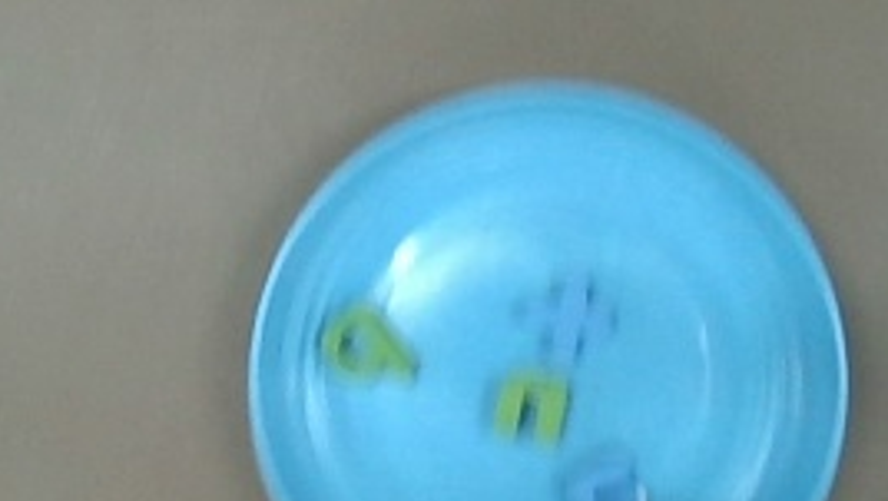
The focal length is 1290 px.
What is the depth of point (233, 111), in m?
0.47
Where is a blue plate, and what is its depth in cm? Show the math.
Position in the image: (551, 376)
Endpoints: (250, 384), (846, 384)
Apparent span = 846 − 250 = 596 px
Actual span ≈ 20.0 cm
Distance = focal length × actual span ÷ apparent span = 1290 × 20.0 ÷ 596 = 43.3 cm
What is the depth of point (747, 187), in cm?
42.4
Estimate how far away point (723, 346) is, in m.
0.44
